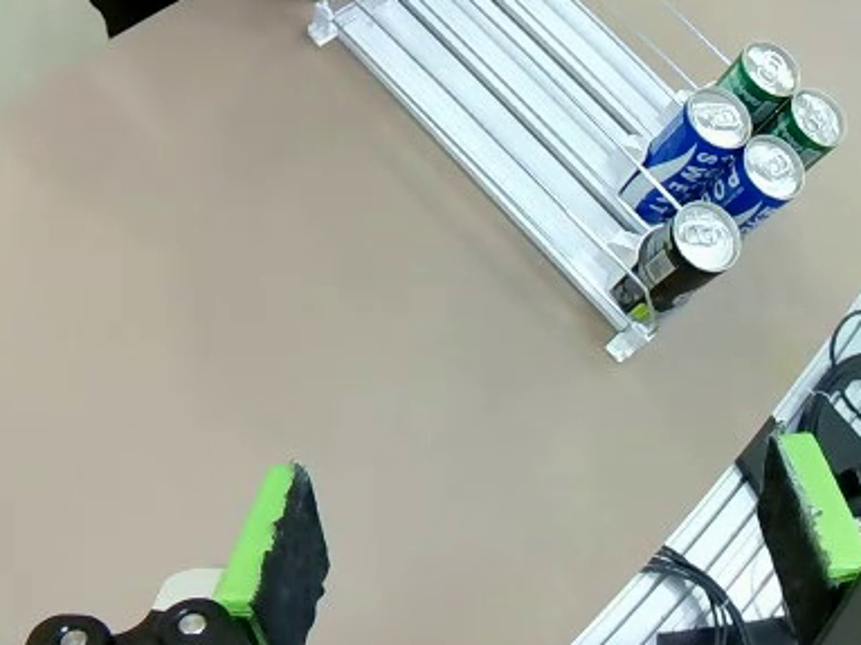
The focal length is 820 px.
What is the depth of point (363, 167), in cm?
63.5
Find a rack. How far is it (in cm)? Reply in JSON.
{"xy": [504, 66], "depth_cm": 70.1}
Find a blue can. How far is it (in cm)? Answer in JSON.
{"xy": [709, 133], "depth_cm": 55.1}
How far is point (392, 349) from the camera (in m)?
0.582
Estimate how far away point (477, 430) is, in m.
0.573
